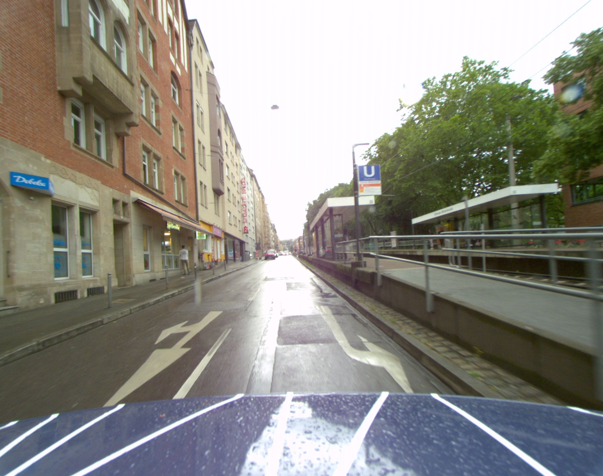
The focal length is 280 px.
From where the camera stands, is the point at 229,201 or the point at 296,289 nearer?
the point at 296,289

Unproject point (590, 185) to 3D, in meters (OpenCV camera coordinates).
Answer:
(30.86, -5.54, 31.77)

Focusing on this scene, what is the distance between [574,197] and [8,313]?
4103cm

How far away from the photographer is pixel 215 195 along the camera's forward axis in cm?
2773

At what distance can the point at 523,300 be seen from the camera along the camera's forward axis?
13.5ft

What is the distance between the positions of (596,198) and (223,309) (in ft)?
115

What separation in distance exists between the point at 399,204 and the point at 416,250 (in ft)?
54.8

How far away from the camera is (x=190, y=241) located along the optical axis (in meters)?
20.0

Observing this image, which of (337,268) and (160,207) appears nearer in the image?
(337,268)

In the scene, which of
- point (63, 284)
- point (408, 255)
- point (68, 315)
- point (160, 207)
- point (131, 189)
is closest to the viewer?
point (68, 315)

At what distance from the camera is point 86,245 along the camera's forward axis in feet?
31.8

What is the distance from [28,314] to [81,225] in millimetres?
4324

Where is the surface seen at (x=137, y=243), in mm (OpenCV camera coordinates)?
(-7408, 252, 12328)

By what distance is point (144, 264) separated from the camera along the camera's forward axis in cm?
1344

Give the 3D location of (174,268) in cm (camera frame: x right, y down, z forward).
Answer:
(-783, 191, 1687)

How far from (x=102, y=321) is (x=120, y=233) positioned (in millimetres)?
6793

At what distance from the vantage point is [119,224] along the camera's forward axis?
37.2 feet

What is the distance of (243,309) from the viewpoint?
7997mm

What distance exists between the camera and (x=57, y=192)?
819 centimetres

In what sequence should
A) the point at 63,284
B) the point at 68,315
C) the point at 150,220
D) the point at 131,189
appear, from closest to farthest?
the point at 68,315
the point at 63,284
the point at 131,189
the point at 150,220

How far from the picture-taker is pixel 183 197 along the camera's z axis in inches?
758

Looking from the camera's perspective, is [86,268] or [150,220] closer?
[86,268]

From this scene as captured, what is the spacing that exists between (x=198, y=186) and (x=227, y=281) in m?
10.2
